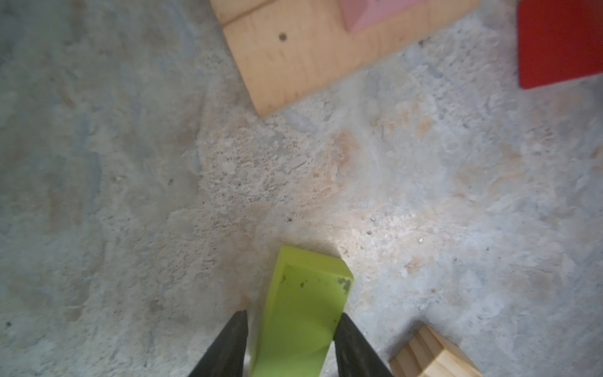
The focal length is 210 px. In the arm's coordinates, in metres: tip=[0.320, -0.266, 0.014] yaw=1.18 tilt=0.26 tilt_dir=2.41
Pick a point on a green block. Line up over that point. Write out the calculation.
Green block: pixel (307, 293)
Going straight down, the gripper lands at: (289, 323)
Offset right in the picture: about 0.006 m
Offset up in the picture: about 0.020 m
Picture right, in the arm's axes = (cos(yaw), sin(yaw)) = (cos(1.18), sin(1.18)) = (0.381, 0.925)
Picture up, in the arm's axes = (-sin(yaw), cos(yaw)) = (-0.925, 0.381)
Move = offset right * picture right + offset up * picture up = 0.006 * (0.381, 0.925) + 0.020 * (-0.925, 0.381) = (-0.016, 0.013) m
Target = tip + move = (0.320, -0.266) + (-0.016, 0.013) = (0.304, -0.253) m
Distance to move = sqrt((-0.016)^2 + 0.013^2) = 0.021 m
Lined up before moving (within 0.02 m)? 0.021 >= 0.02, so no
